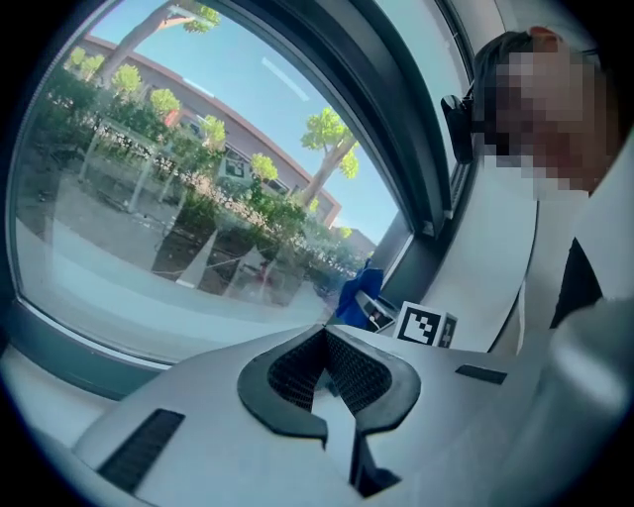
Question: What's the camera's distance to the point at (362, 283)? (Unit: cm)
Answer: 30.5 cm

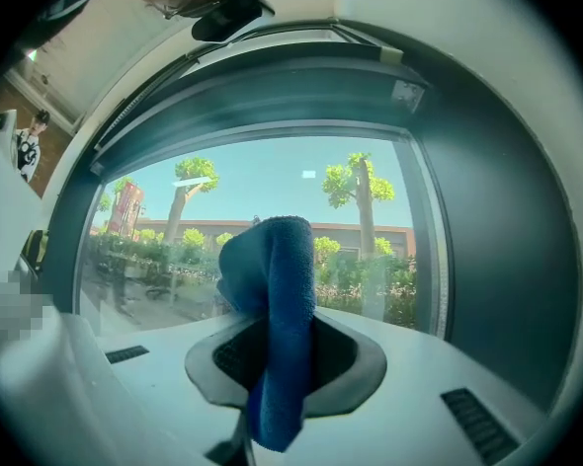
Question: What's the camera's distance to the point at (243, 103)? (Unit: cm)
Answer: 18.8 cm

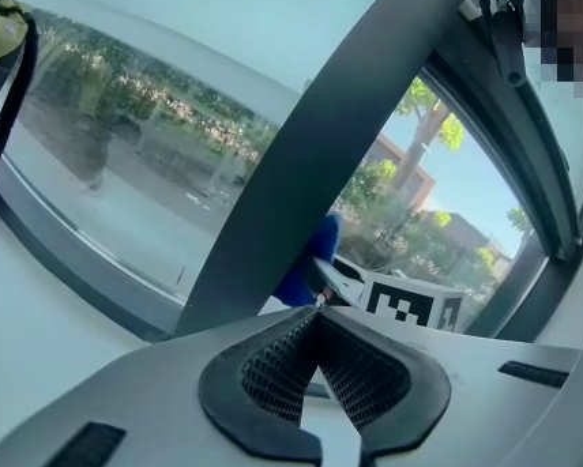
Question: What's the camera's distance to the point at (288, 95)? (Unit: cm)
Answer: 25.0 cm

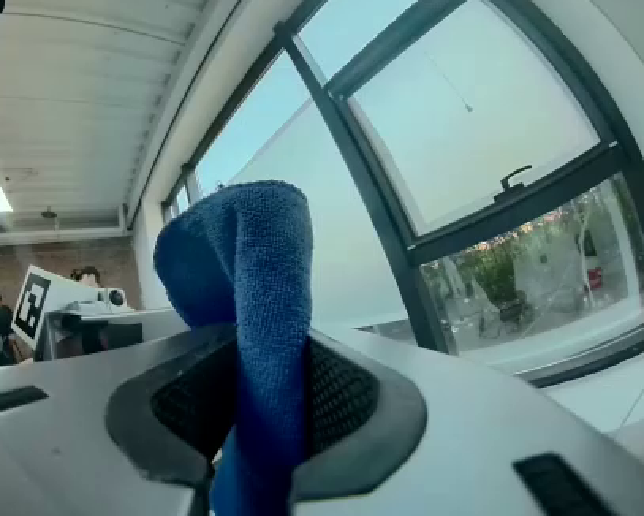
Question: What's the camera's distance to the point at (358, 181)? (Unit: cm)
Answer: 111.5 cm

